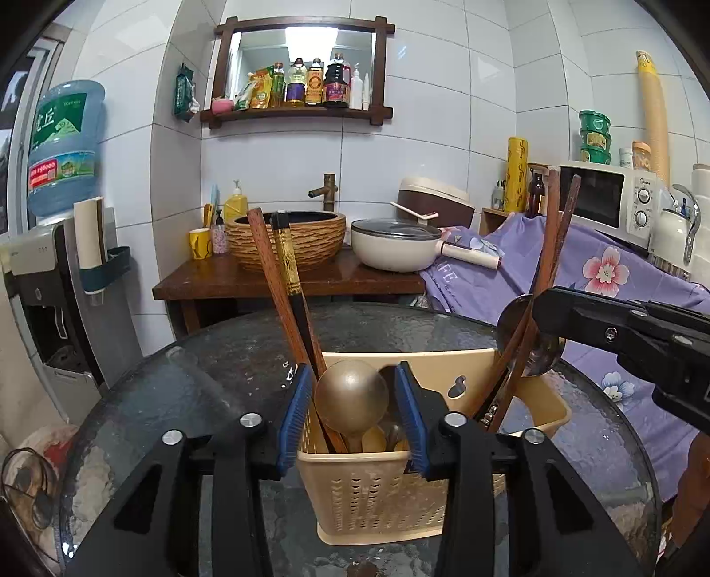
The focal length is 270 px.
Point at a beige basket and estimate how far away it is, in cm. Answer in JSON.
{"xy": [382, 493], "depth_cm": 10.8}
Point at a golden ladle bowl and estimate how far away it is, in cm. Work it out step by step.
Location: (352, 402)
Edge pixels: (320, 378), (383, 416)
Size in the image = √((383 - 320)² + (416 - 378)²) = 74 px
Real size ≈ 3.6 cm
Depth = focal length · real size / size in the image = 270 · 3.6 / 74 = 13.1 cm
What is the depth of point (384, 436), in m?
0.152
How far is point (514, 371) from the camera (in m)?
0.132
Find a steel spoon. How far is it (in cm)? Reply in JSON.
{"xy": [546, 353], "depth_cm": 12.5}
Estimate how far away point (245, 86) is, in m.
0.762
